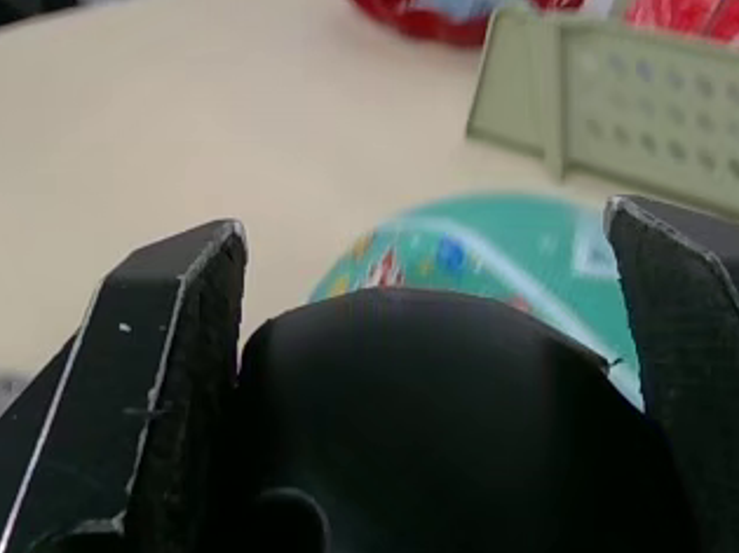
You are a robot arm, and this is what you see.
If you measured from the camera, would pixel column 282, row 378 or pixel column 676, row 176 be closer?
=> pixel column 282, row 378
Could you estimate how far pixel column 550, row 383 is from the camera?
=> about 8.2 centimetres
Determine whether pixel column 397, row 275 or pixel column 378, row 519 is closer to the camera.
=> pixel column 378, row 519
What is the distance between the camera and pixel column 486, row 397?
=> about 7.9 centimetres
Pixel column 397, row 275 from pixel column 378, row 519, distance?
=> about 23.6 centimetres
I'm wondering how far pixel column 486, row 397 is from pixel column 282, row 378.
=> about 1.8 centimetres
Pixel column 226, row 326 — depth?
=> about 8.7 centimetres
